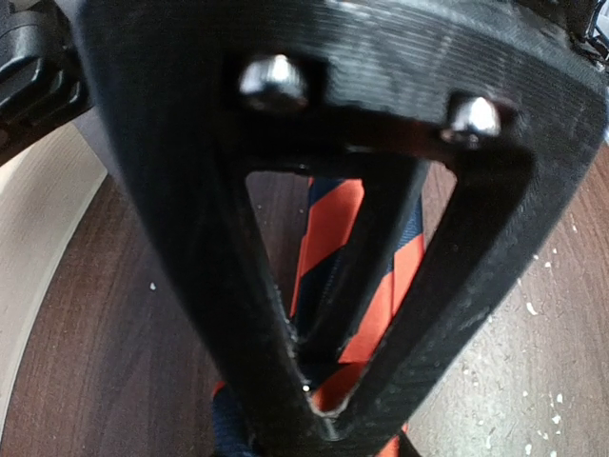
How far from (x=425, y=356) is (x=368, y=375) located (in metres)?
0.010

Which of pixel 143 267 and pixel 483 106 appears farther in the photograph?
pixel 143 267

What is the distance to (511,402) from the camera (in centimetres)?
9.4

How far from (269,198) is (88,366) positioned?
0.378ft

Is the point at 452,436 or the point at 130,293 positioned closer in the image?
the point at 452,436

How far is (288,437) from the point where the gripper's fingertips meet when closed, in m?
0.053

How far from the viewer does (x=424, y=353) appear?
0.145ft

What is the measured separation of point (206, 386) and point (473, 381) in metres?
0.099

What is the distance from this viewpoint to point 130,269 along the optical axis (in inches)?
5.24

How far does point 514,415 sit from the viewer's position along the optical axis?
0.299 feet

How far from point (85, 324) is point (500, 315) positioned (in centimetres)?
18.2

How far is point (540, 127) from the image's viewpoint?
3.0cm

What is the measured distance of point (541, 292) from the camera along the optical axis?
0.113m

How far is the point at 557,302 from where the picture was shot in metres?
0.110

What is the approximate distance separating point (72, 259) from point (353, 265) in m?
0.151

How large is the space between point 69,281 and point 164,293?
0.062 metres

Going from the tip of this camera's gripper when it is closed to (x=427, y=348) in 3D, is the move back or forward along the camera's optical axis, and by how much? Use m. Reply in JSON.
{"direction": "back", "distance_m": 0.049}

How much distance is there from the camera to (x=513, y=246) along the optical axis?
38mm

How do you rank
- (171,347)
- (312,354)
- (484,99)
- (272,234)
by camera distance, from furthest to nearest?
(272,234)
(171,347)
(312,354)
(484,99)

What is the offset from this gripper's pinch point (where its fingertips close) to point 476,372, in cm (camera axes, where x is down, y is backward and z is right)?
(-0.3, -0.8, 6.0)

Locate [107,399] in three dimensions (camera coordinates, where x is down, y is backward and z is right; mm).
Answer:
(67, -104, -86)

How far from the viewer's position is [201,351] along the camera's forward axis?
0.113 m

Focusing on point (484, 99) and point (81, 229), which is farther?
point (81, 229)

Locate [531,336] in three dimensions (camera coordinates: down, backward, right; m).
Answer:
(0.040, -0.105, 0.089)

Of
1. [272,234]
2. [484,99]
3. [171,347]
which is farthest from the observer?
[272,234]

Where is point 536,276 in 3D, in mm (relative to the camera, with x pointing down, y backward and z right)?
(17, -117, 99)

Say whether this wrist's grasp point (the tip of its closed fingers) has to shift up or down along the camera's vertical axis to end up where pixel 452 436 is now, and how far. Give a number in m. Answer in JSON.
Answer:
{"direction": "down", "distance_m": 0.017}
